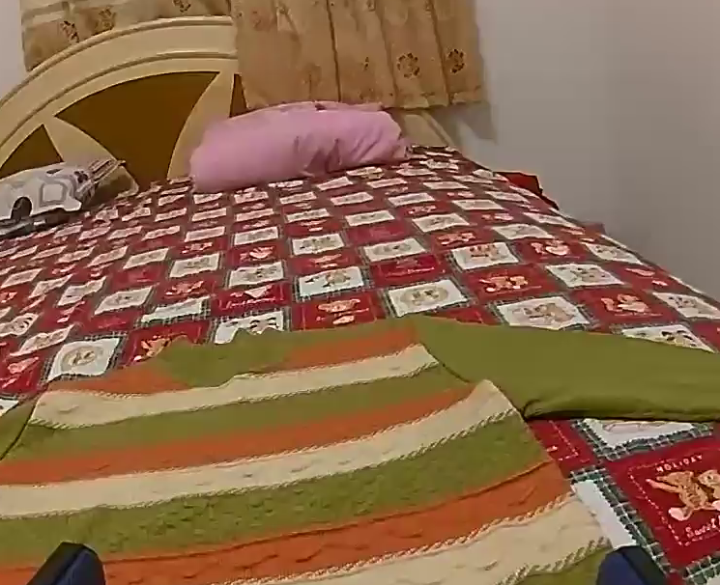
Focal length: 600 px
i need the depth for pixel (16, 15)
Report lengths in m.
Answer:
1.62
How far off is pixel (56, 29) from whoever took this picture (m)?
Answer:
1.64
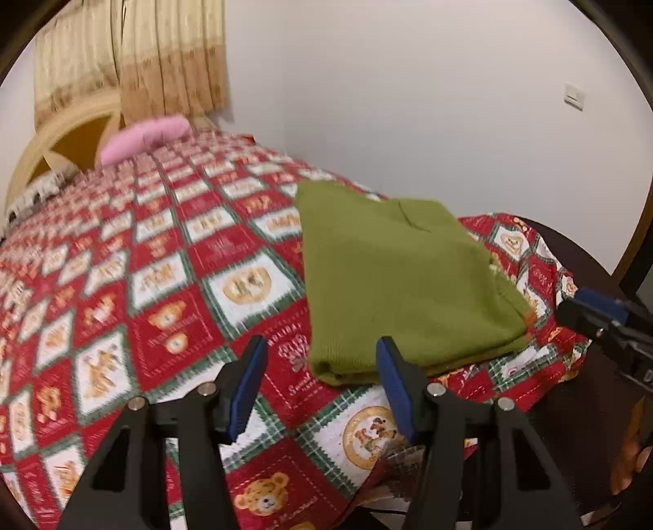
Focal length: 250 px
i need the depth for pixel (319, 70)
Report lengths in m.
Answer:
1.24
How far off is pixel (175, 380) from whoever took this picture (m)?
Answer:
0.16
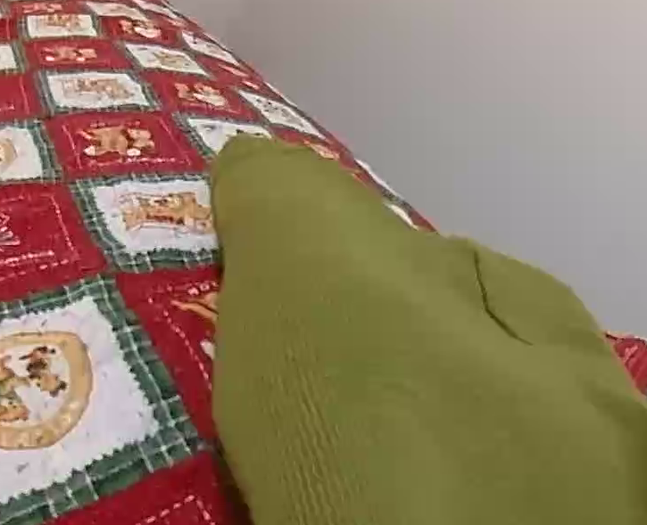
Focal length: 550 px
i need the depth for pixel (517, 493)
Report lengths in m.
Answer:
0.14
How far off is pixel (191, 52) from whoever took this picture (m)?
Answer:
0.60
